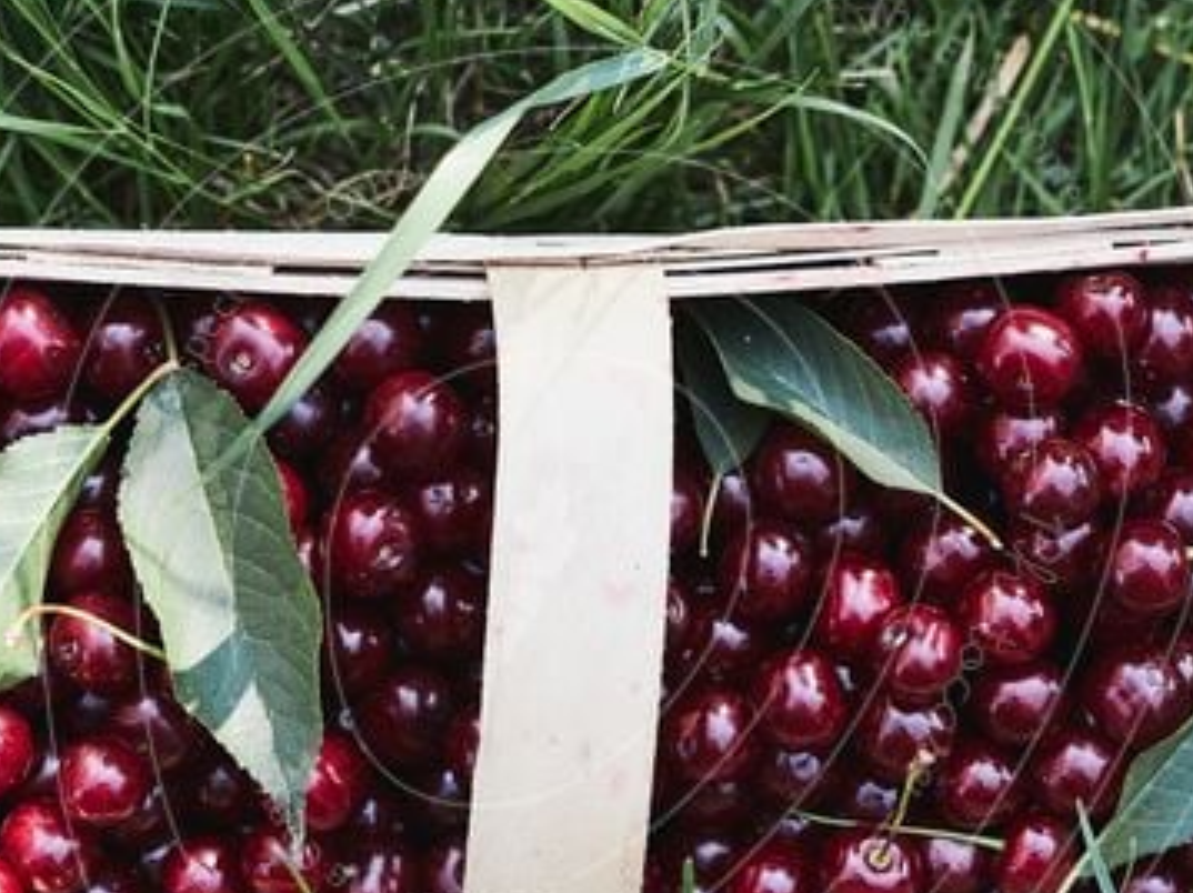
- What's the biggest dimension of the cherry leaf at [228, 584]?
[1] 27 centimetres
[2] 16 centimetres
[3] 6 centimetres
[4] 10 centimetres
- 4
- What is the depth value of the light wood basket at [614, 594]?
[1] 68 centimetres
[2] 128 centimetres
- 1
